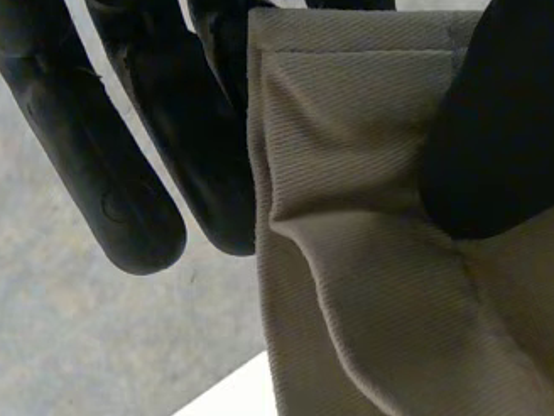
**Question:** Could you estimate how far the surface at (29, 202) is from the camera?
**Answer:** About 58.5cm

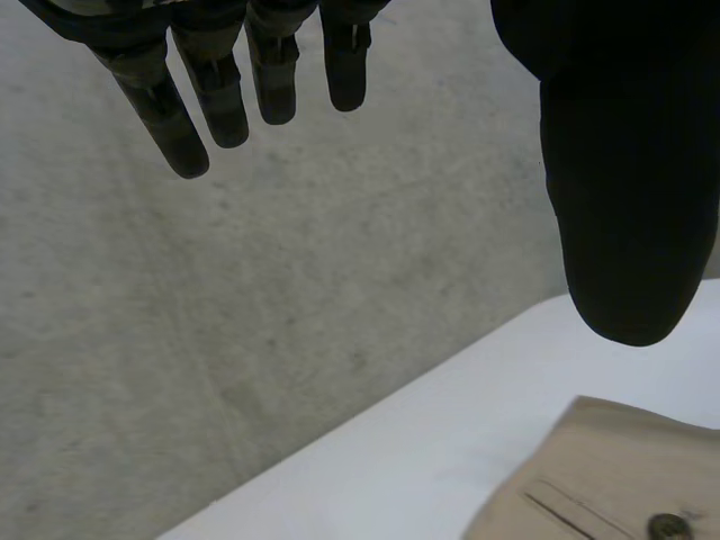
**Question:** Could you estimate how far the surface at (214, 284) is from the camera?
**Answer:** About 58.6cm

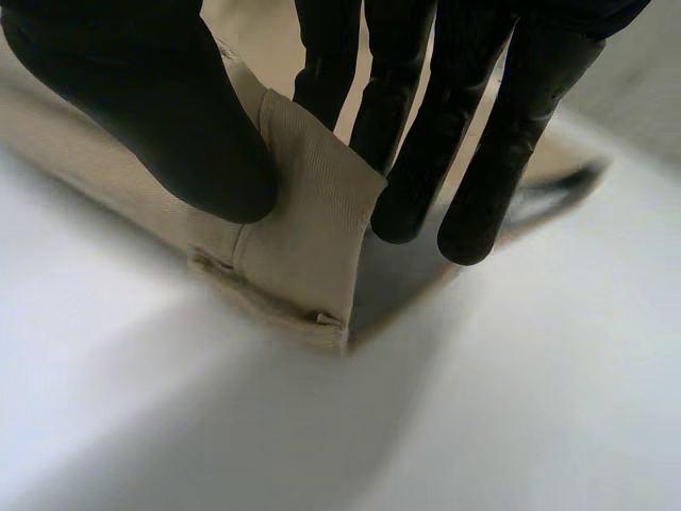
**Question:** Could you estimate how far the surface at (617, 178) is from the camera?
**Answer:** About 49.0cm

